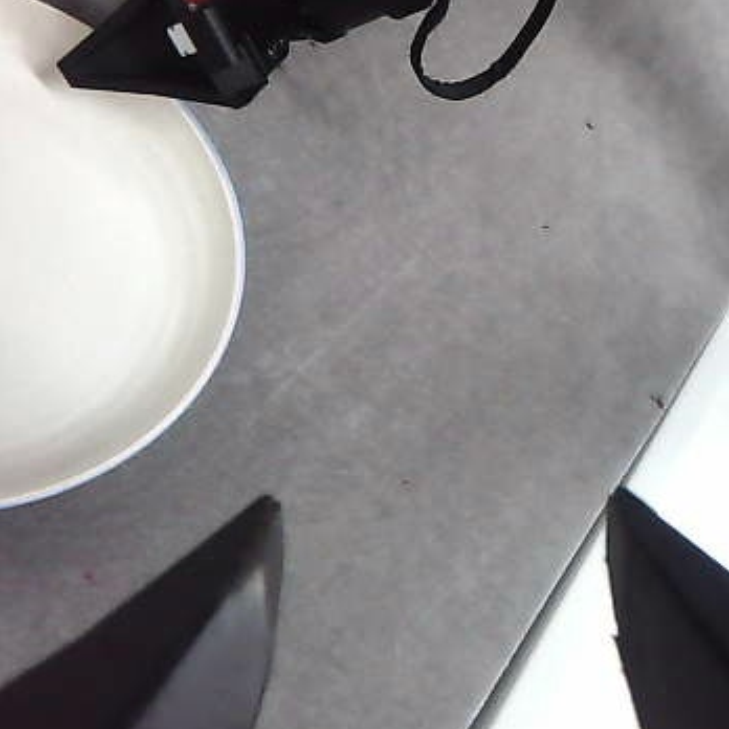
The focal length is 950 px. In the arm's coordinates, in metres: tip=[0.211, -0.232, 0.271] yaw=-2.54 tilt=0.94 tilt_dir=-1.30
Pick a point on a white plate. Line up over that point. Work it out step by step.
White plate: pixel (5, 250)
Going straight down, the gripper lands at: (148, 713)
Error right in the picture ≈ -0.077 m
Error up in the picture ≈ 0.148 m
Picture right, in the arm's axes = (cos(yaw), sin(yaw)) = (cos(-2.54), sin(-2.54)) = (-0.824, -0.566)
Picture up, in the arm's axes = (-sin(yaw), cos(yaw)) = (0.566, -0.824)
Move = error right · picture right + error up · picture up = -0.077 · (-0.824, -0.566) + 0.148 · (0.566, -0.824) = (0.147, -0.078) m
Target = tip + move = (0.211, -0.232) + (0.147, -0.078) = (0.358, -0.310) m
Distance to move = √(0.147² + (-0.078)²) = 0.166 m
Already lined up (within 0.02 m)? 0.166 ≥ 0.02, so no
